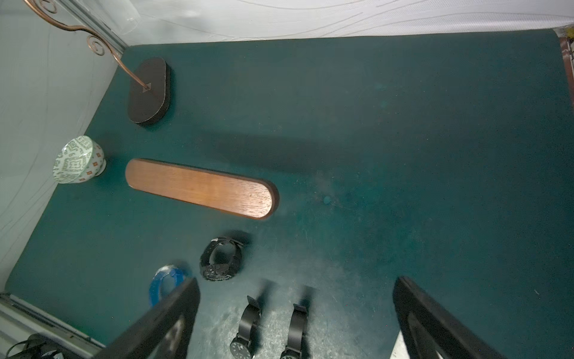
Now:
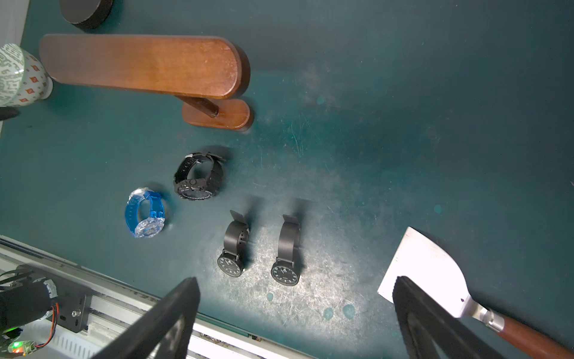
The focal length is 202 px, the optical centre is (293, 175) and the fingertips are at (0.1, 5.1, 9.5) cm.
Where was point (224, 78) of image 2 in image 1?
[261, 206]
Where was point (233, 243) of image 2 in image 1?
[248, 328]
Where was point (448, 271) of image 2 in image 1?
out of view
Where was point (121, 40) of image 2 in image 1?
[191, 172]
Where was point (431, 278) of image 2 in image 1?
out of view
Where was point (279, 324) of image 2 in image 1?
out of view
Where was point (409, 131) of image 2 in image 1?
[398, 232]
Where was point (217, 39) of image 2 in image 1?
[259, 181]
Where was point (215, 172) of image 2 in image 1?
[237, 258]
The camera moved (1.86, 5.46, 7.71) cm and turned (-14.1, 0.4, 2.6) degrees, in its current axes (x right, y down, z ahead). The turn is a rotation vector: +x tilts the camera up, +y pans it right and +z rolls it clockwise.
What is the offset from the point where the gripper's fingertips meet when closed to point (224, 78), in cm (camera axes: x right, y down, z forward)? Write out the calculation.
In image 1: (261, 206)
Lens distortion: small, but non-square pixels can throw off triangulation
Depth ≈ 17.6 cm
Right of the camera ≈ -6.1 cm
Down from the camera ≈ -7.8 cm
Offset = (right, down, depth) − fingertips = (-6.1, -7.8, 17.6) − (0.1, 5.1, 9.5) = (-6.2, -12.9, 8.1) cm
Between the fingers? no
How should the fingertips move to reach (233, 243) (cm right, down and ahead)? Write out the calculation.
In image 1: (248, 328)
Lens distortion: small, but non-square pixels can throw off triangulation
Depth ≈ 28.1 cm
Right of the camera ≈ -8.3 cm
Down from the camera ≈ 8.9 cm
Offset = (right, down, depth) − fingertips = (-8.3, 8.9, 28.1) − (0.1, 5.1, 9.5) = (-8.4, 3.8, 18.6) cm
Between the fingers? no
